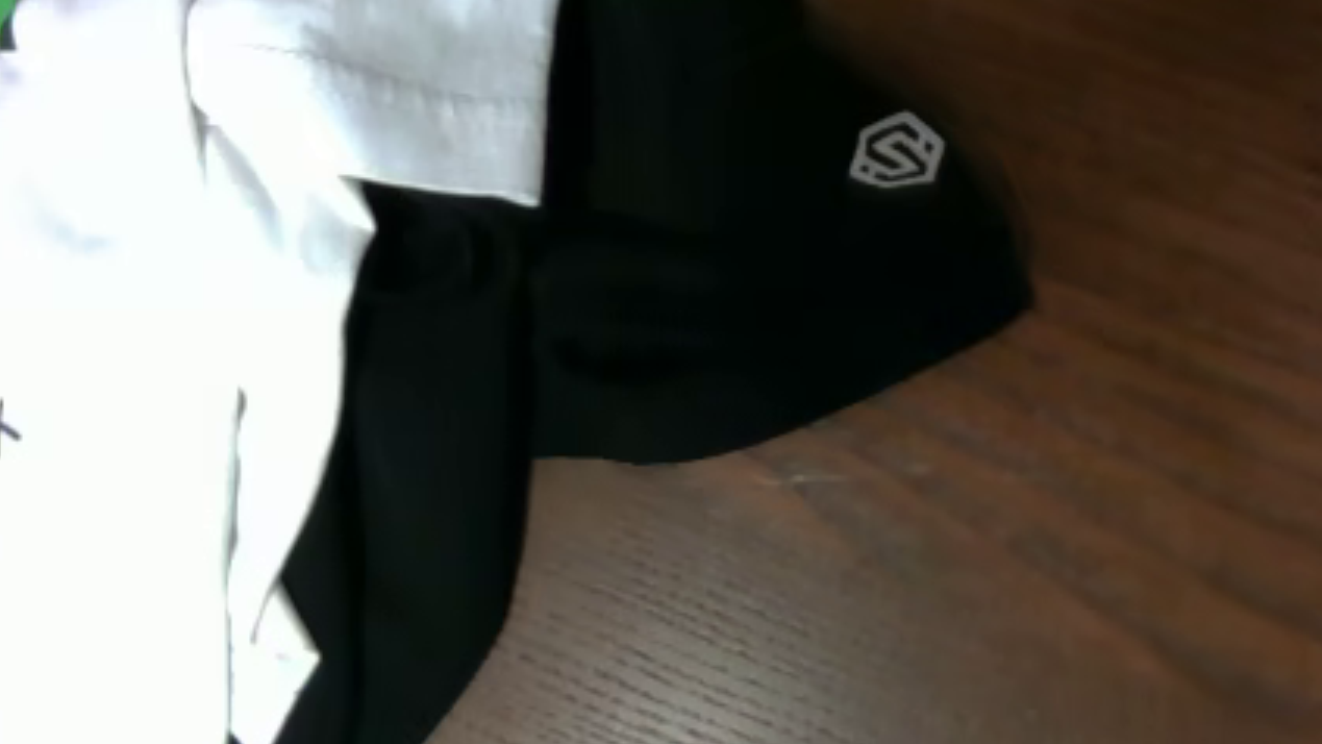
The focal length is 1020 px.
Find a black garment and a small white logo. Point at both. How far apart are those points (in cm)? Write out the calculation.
Black garment: pixel (645, 320), depth ≈ 21.1 cm
Small white logo: pixel (901, 148), depth ≈ 20.6 cm
Difference in the image plane ≈ 6.2 cm
Depth difference = 21.1 − 20.6 = 0.5 cm
Distance = √(difference in the image plane² + depth difference²) = √(6.2² + 0.5²) = 6.2 cm
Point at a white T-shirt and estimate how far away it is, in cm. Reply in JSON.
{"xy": [39, 226], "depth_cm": 21.8}
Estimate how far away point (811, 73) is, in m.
0.21
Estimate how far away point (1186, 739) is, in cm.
21.5
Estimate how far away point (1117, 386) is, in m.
0.21
